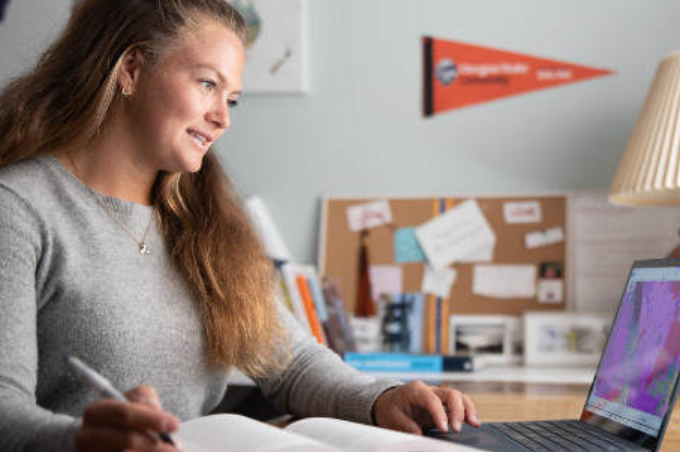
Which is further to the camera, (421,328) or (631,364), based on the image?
(421,328)

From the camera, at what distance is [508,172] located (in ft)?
7.31

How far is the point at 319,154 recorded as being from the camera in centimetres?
237

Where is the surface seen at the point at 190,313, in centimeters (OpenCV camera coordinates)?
(-19, 11, 126)

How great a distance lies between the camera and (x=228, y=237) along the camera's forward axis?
1349 mm

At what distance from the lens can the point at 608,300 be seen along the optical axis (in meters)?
2.12

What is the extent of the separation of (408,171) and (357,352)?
485 millimetres

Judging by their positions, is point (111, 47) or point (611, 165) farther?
point (611, 165)

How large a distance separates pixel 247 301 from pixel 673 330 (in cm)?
56

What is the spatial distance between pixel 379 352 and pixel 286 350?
78 centimetres

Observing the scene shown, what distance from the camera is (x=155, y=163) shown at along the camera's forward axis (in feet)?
4.31

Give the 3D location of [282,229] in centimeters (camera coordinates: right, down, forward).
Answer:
(-14, 1, 239)

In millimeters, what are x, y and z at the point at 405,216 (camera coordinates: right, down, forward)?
(158, -24, 2280)

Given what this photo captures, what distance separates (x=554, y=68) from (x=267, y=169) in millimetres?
758

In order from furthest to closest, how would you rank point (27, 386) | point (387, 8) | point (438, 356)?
point (387, 8)
point (438, 356)
point (27, 386)

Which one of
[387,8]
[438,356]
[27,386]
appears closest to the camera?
[27,386]

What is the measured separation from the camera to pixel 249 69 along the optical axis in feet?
7.84

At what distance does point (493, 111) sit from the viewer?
224 centimetres

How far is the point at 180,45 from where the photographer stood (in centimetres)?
131

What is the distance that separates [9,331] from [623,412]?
2.11 feet

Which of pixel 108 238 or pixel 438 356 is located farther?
pixel 438 356

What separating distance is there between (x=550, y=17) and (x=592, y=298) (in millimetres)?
677

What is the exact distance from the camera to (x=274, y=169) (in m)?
2.40
